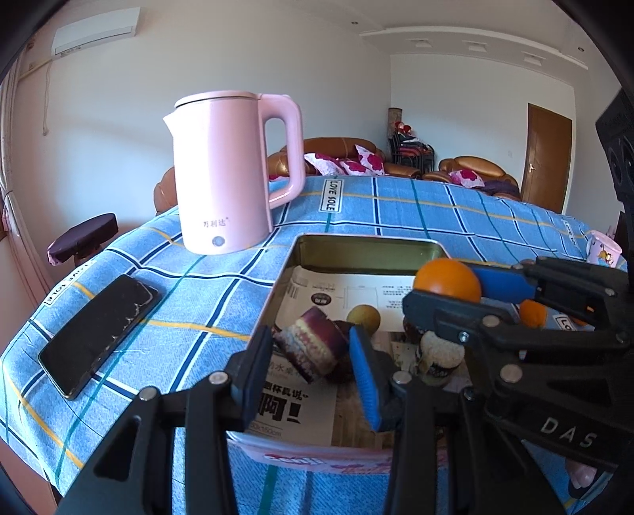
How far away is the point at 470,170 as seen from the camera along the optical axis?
2.788m

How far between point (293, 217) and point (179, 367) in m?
0.301

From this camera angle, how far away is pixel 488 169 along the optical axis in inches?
106.69

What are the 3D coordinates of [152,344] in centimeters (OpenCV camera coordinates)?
(-13.6, 6.4, 17.1)

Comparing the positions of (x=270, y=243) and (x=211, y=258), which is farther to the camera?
(x=270, y=243)

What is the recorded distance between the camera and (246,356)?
91 millimetres

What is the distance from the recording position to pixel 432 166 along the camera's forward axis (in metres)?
3.565

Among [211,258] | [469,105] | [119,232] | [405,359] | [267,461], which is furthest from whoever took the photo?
[469,105]

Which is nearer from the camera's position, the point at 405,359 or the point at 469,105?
the point at 405,359

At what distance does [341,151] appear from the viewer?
8.973ft

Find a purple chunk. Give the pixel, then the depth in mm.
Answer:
(313,343), 114 mm

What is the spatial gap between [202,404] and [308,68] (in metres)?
3.372

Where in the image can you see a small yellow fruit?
[363, 318]

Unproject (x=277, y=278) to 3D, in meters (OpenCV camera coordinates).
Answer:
(-0.023, 0.006, 0.174)

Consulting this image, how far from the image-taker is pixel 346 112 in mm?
2955

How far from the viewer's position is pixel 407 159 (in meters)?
3.429

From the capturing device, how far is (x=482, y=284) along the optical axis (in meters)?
0.111

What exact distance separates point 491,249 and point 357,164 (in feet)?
8.423

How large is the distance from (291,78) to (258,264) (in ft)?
9.611
